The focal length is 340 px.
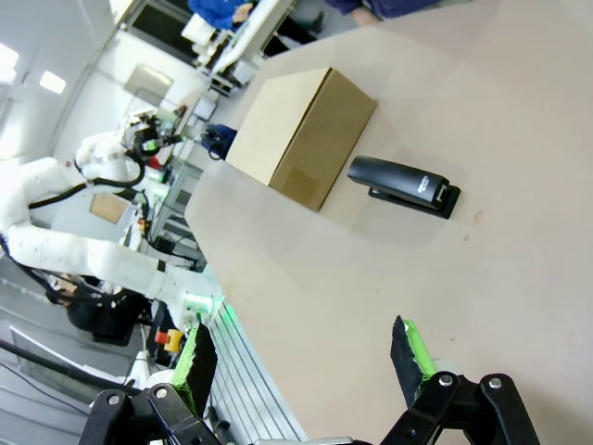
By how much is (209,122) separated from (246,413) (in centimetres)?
541.8

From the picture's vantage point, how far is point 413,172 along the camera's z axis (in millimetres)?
305

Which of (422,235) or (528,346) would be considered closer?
(528,346)

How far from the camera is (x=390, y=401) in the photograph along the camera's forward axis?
27.4cm

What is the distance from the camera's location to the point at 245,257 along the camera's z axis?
0.614 meters

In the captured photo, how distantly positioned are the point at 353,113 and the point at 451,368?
0.407m

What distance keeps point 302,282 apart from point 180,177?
6.820 feet

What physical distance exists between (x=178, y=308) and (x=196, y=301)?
64 mm

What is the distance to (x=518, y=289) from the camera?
0.724 feet

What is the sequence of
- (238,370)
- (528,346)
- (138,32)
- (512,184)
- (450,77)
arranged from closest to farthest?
(528,346) < (512,184) < (450,77) < (238,370) < (138,32)

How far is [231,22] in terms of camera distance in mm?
2020

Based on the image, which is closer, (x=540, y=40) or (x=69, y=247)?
(x=540, y=40)

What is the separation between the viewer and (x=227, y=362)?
0.789 m

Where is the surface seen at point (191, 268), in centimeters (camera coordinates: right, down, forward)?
(-83.0, 29.8, 254.4)

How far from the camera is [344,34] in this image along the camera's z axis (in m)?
0.646

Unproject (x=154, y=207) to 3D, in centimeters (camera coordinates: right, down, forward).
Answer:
(-103.3, -16.6, 228.8)

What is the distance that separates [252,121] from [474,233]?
0.444 meters

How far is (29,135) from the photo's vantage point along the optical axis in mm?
3309

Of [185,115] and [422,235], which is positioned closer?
[422,235]

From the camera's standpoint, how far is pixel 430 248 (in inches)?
12.08

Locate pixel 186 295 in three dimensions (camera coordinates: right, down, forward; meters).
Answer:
(-0.320, 0.188, 0.928)

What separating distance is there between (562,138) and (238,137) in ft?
1.743

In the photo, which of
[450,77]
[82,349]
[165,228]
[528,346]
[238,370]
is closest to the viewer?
[528,346]
